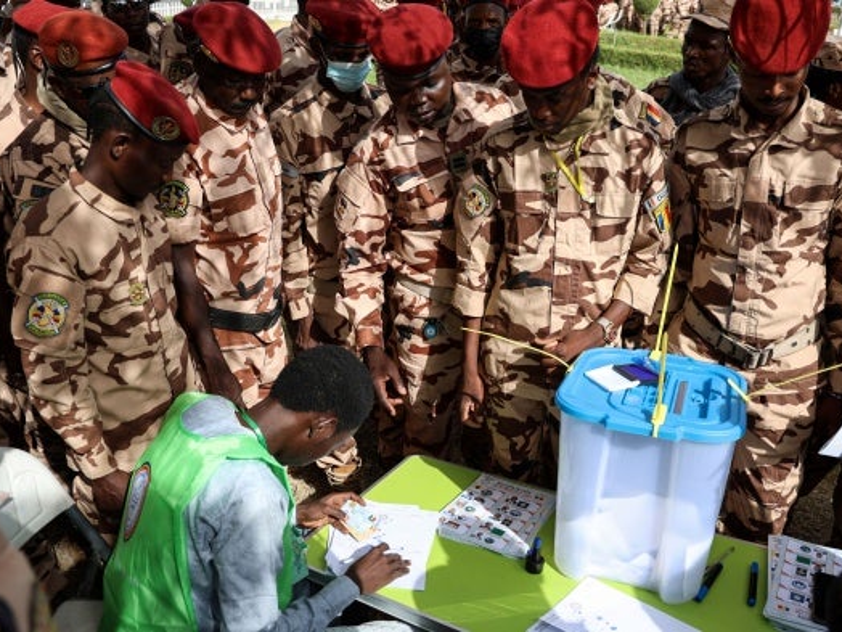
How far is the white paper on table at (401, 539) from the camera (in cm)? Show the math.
Edge pixels: (329, 530), (430, 552)
True span across the line of sight ≈ 28.1 cm
Apparent span = √((430 − 329)² + (552 − 530)²) = 103 px
Focal length ≈ 740 px
Distance from the camera = focal length × true span / apparent span = 740 × 28.1 / 103 = 201.9 cm
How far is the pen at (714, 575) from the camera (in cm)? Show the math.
Edge pixels: (730, 546), (697, 602)
True span across the line of sight ≈ 16.0 cm
Apparent span = √((730 − 697)² + (602 − 546)²) = 65 px
Distance from the camera = focal length × true span / apparent span = 740 × 16.0 / 65 = 182.2 cm
